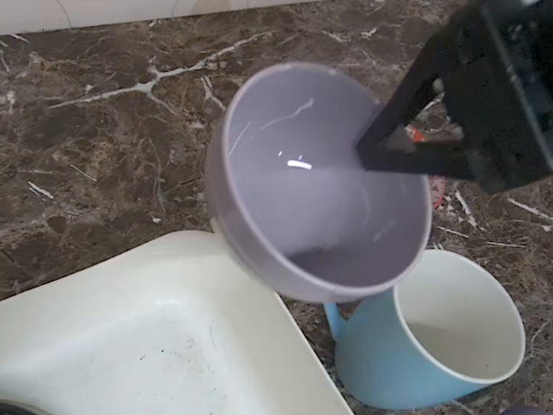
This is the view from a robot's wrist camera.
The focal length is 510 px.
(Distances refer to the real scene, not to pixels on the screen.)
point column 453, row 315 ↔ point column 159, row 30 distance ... 38.8 cm
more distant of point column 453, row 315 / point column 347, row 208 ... point column 453, row 315
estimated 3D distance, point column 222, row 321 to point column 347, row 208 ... 14.0 cm
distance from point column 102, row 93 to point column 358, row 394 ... 33.8 cm
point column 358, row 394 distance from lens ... 40.8 cm
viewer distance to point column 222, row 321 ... 39.7 cm
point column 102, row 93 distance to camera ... 48.8 cm
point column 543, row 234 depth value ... 59.1 cm
